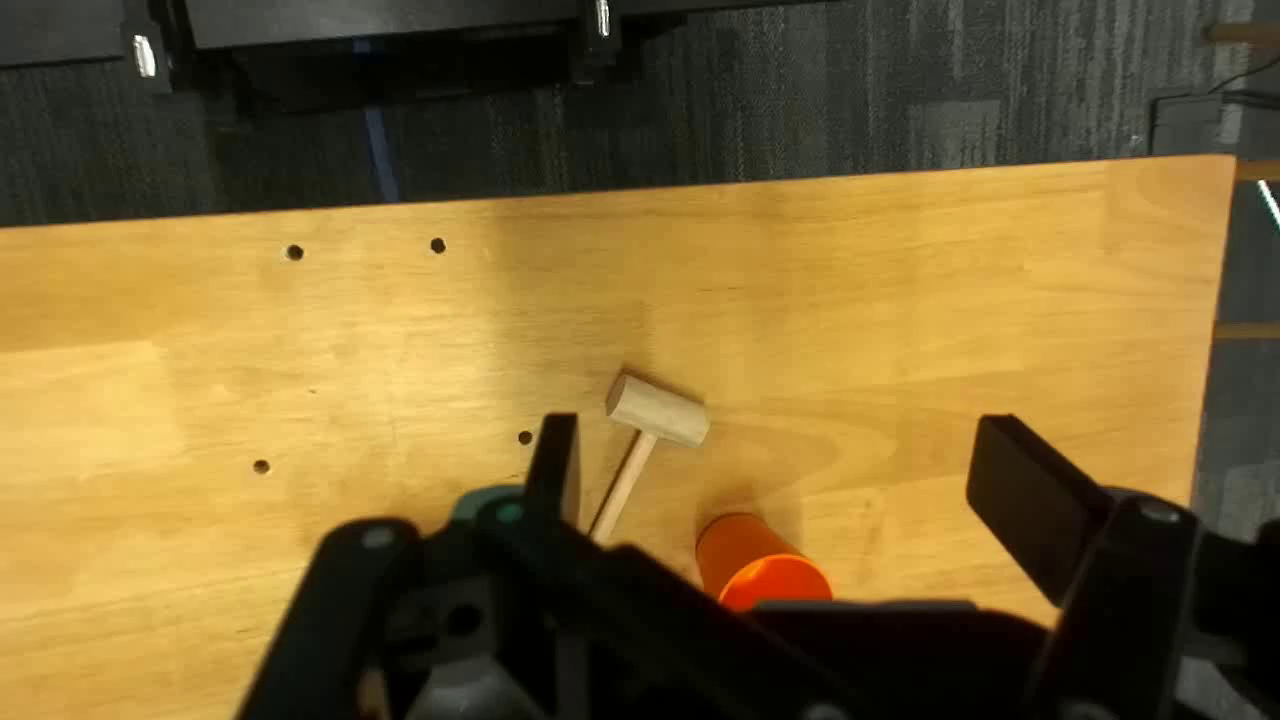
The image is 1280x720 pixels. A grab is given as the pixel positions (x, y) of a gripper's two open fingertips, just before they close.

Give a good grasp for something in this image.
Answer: [[613, 449], [656, 465]]

